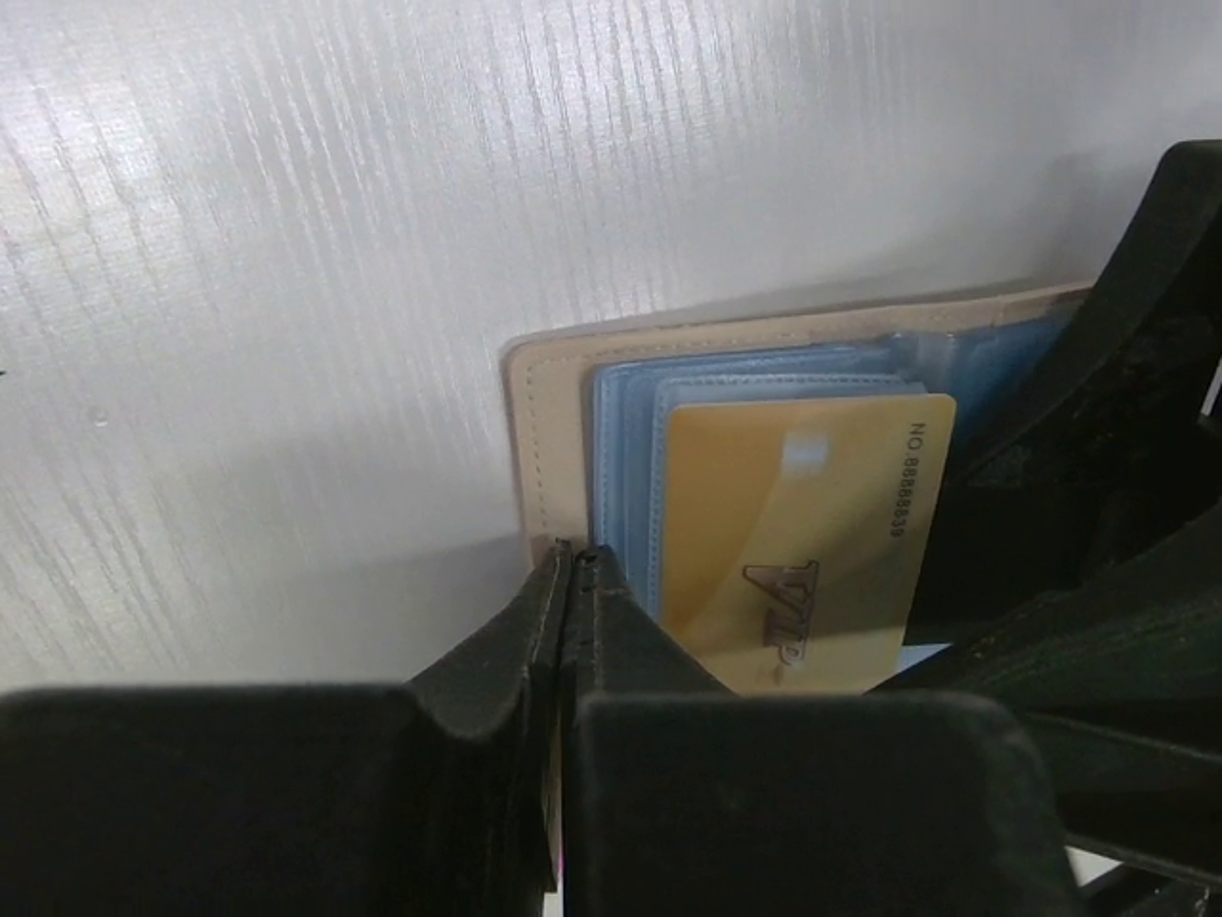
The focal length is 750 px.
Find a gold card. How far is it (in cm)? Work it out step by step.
Pixel: (799, 501)
Edges: (665, 544), (925, 544)
Size in the image = 925 − 665 = 260 px
Physical size ≈ 5.3 cm
Depth = focal length × physical size ÷ size in the image = 750 × 5.3 ÷ 260 = 15.3 cm
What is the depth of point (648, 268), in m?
0.140
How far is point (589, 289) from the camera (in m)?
0.137
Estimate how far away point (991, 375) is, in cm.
16.0
